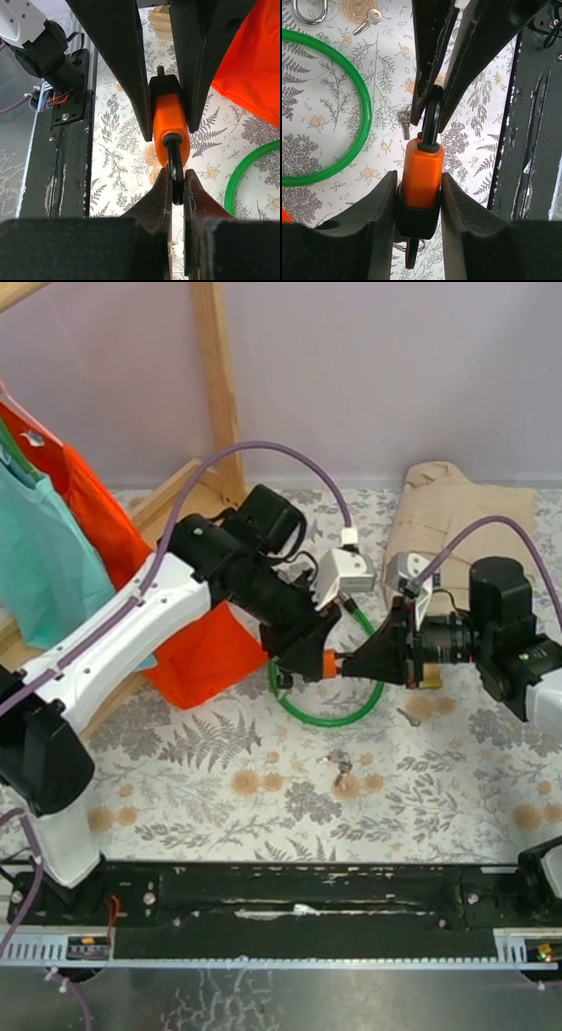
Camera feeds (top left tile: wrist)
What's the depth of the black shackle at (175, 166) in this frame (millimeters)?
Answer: 124 millimeters, roughly.
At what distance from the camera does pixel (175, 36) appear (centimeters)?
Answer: That's 14.5 centimeters.
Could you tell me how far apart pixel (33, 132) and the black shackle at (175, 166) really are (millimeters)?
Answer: My estimate is 472 millimeters.
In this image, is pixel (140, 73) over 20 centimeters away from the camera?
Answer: no
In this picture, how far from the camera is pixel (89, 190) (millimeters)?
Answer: Pixel (89, 190) sits about 426 millimeters away.
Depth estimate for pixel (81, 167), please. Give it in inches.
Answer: Estimated at 17.7 inches.
